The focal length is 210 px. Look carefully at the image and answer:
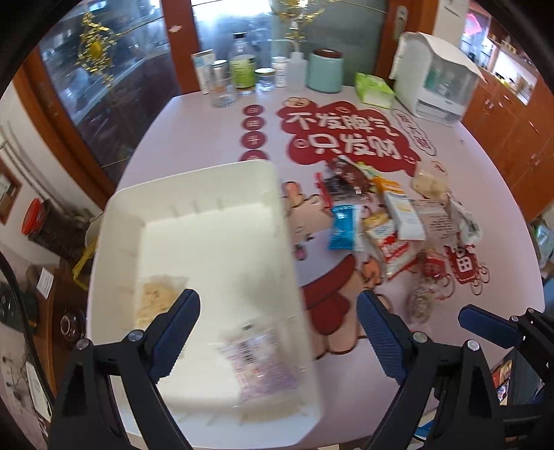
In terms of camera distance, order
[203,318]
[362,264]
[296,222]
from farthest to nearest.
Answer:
[296,222] > [362,264] > [203,318]

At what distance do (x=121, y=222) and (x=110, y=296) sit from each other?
0.11m

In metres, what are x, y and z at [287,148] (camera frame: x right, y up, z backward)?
(0.022, 0.165, -0.385)

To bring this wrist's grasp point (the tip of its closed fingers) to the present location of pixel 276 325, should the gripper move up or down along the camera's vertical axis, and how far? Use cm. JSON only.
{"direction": "down", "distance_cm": 7.3}

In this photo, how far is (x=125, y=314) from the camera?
0.719 feet

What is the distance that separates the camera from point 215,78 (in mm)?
460

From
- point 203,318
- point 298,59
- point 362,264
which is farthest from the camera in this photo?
point 298,59

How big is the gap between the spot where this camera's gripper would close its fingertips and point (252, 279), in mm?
140

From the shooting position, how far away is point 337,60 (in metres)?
0.42

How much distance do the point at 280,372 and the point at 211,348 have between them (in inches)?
3.62

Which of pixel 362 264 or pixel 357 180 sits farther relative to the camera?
pixel 357 180

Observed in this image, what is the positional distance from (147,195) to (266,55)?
0.56 metres

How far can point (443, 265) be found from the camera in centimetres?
23.6

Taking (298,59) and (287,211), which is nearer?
(287,211)

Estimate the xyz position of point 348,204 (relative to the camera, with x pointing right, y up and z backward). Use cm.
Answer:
(11.5, 4.9, -32.3)

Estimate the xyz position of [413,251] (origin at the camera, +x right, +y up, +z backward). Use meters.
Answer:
(0.196, -0.023, -0.256)

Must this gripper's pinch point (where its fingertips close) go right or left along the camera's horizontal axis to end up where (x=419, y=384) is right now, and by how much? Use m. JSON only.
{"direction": "right", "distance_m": 0.046}

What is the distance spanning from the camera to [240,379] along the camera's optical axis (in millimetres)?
176

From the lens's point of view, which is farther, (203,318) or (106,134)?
(106,134)

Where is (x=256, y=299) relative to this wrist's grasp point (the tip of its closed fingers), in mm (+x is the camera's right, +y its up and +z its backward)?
(-23, -46, -123)

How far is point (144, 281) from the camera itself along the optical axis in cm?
26.2

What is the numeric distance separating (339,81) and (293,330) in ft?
2.09

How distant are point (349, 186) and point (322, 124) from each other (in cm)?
21.1

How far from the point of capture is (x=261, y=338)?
206 mm

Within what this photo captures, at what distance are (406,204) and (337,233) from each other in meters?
0.12

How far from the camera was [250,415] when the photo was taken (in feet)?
0.59

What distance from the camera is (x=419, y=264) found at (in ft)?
0.86
